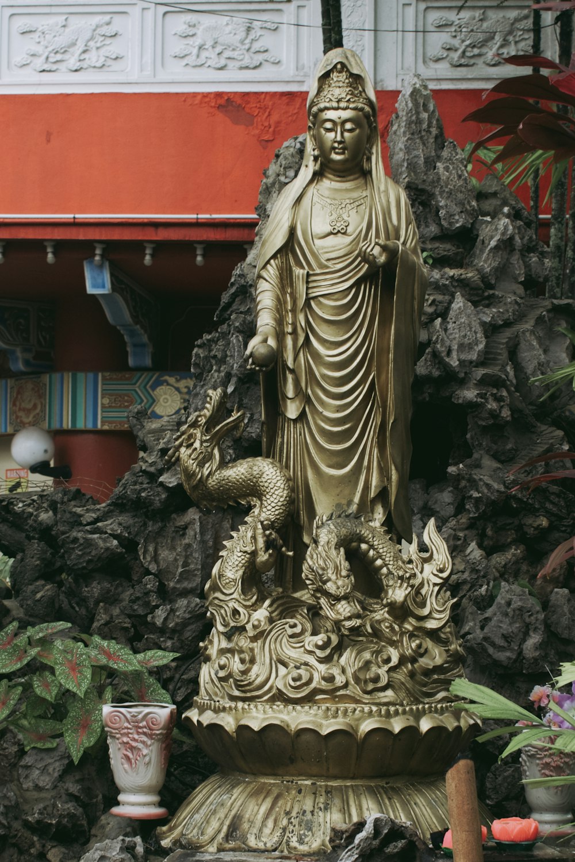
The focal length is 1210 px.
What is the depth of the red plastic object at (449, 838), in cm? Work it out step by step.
Endpoints: (442, 840), (487, 836)
Actual span ~ 14.1 cm
Span in pixels = sqrt((487 - 442)**2 + (840 - 836)**2) = 45 px
Depth = focal length * actual span / span in pixels = 1210 * 14.1 / 45 = 379.1 cm
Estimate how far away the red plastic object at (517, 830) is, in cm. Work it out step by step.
Endpoints: (490, 830), (539, 830)
Actual span ~ 17.0 cm
Span in pixels = 539 - 490 = 49 px
Depth = focal length * actual span / span in pixels = 1210 * 17.0 / 49 = 419.8 cm
